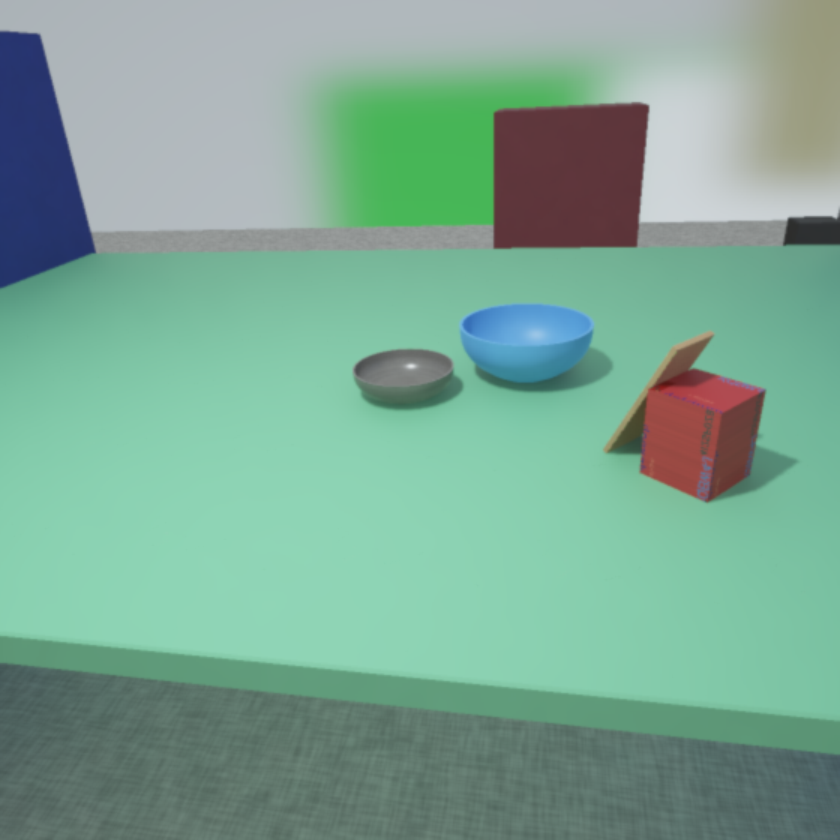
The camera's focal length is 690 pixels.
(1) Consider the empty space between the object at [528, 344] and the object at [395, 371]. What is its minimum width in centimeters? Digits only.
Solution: 1.9
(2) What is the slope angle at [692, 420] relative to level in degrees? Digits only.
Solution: 90
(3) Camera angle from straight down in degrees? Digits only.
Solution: 64
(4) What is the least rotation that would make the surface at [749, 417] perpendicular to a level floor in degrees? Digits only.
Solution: 0
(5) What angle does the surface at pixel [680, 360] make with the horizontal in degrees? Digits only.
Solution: 64
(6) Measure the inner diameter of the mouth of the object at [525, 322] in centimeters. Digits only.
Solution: 14.7
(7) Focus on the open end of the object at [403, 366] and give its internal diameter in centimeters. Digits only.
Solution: 11.1
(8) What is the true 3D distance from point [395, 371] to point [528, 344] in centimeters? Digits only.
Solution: 17.5
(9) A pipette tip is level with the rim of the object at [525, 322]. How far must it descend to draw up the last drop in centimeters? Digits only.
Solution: 6.0
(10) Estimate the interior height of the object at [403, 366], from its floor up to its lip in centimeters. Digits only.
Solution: 2.8
